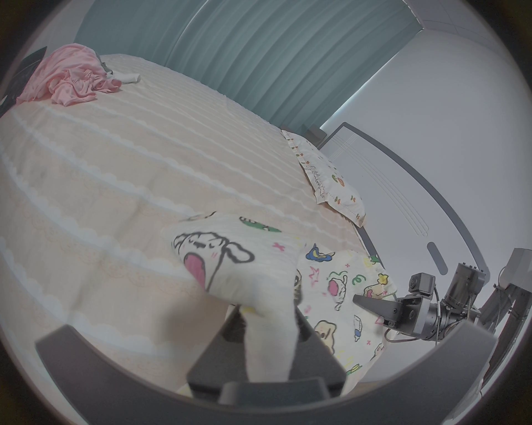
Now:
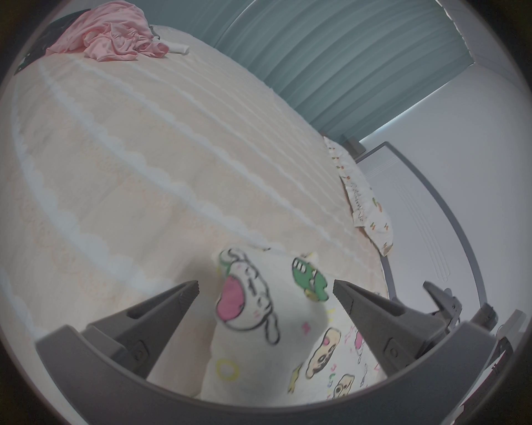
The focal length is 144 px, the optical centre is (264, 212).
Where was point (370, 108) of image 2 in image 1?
[324, 94]
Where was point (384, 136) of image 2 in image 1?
[342, 118]
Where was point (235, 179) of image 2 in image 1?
[183, 179]
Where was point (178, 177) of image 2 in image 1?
[139, 184]
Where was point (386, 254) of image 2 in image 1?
[361, 225]
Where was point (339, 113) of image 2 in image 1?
[295, 105]
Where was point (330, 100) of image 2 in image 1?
[284, 95]
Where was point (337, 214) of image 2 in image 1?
[293, 195]
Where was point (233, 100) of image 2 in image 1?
[182, 116]
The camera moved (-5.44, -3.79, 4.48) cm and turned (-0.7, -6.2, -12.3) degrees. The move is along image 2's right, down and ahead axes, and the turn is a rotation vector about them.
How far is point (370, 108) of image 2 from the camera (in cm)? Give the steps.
In image 1: (324, 94)
Lens distortion: too large to triangulate
Estimated depth ≈ 101.0 cm
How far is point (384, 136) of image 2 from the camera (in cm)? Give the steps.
In image 1: (342, 118)
Lens distortion: too large to triangulate
Estimated depth ≈ 100.1 cm
